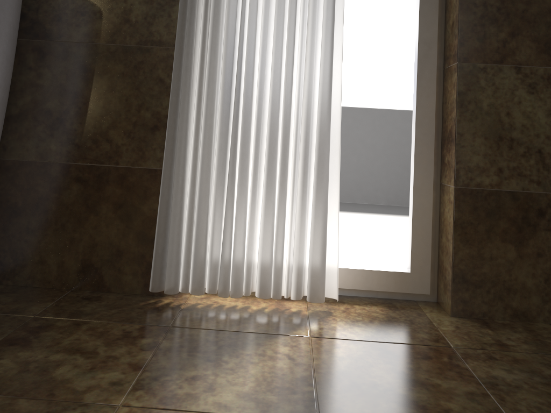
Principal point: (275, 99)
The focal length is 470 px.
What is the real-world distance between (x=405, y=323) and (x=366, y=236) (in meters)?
1.27

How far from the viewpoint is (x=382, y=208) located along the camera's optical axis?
143 inches

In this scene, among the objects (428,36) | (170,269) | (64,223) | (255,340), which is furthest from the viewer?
(428,36)

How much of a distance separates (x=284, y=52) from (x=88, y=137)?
624 mm

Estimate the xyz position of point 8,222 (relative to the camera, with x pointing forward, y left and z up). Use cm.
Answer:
(134, 77, -36)

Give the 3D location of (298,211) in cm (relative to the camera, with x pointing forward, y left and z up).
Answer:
(128, -6, -31)

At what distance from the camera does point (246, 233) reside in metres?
1.32

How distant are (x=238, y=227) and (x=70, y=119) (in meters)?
0.59

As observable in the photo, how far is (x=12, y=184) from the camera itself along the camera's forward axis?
1.35 m

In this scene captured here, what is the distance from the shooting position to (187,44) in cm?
132

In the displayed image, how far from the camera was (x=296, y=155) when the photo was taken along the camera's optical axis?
1.31m

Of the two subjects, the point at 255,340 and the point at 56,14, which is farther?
the point at 56,14

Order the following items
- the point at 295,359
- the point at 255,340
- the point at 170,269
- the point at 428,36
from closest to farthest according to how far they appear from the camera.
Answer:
the point at 295,359 < the point at 255,340 < the point at 170,269 < the point at 428,36

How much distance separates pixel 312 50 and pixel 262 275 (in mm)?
634

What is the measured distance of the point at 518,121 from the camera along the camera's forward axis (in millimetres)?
1327

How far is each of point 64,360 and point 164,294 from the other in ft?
1.34

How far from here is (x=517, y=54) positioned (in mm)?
1344

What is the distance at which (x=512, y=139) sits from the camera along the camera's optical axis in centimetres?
132

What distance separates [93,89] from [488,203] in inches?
46.6

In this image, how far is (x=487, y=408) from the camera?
0.84 meters

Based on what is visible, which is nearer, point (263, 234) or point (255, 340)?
point (255, 340)

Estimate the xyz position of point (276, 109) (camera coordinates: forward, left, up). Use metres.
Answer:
(1.30, 0.00, -0.03)

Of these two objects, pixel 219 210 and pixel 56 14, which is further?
pixel 56 14
